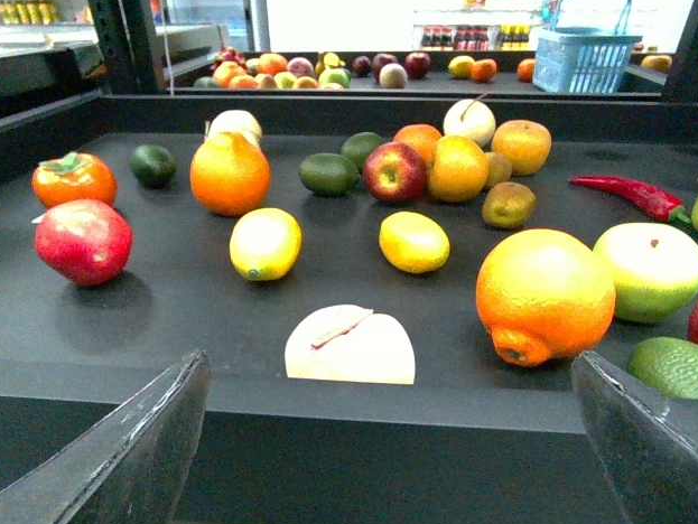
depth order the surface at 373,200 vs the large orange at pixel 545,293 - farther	surface at 373,200
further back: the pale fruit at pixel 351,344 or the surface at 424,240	surface at 424,240
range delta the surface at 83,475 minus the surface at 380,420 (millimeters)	-132
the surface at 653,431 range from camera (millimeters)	75
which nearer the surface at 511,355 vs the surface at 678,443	surface at 678,443
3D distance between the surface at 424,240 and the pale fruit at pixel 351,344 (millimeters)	176
